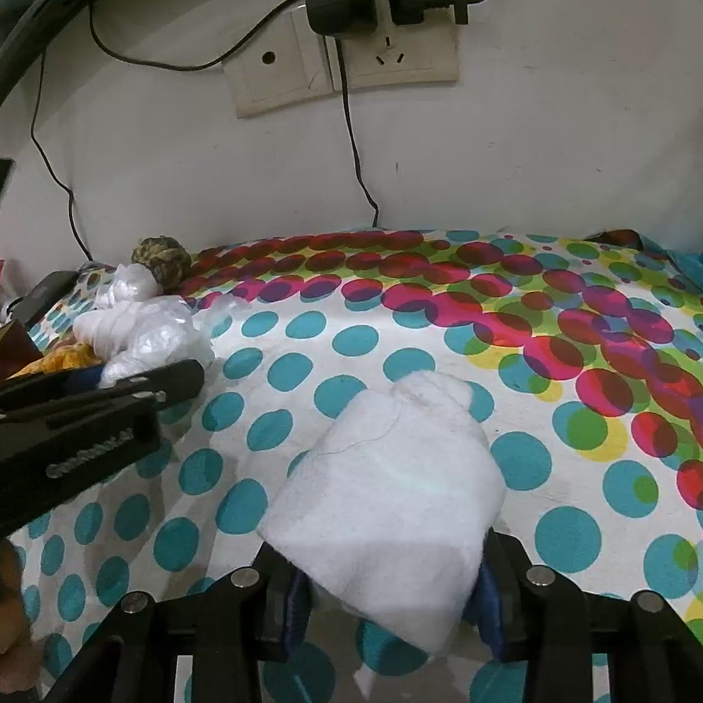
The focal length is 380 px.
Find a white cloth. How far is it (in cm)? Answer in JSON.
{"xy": [388, 510], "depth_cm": 8.1}
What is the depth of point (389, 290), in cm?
22.1
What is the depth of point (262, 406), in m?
0.176
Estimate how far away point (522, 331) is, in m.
0.183
